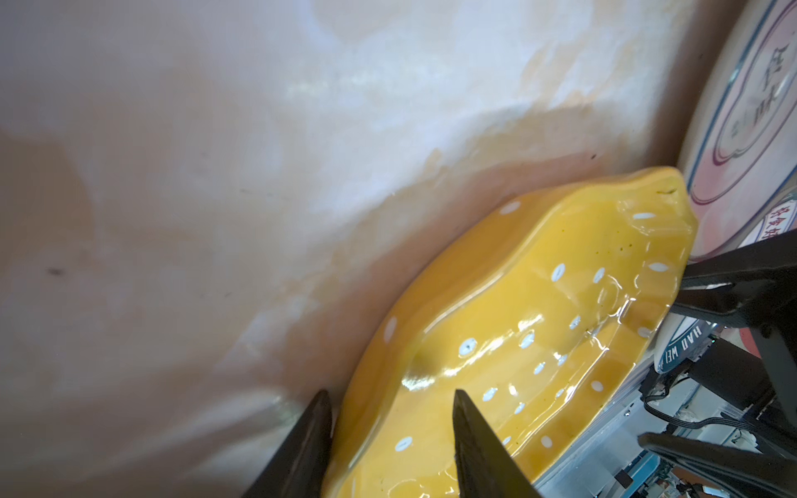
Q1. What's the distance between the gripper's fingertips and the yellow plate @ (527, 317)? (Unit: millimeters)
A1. 69

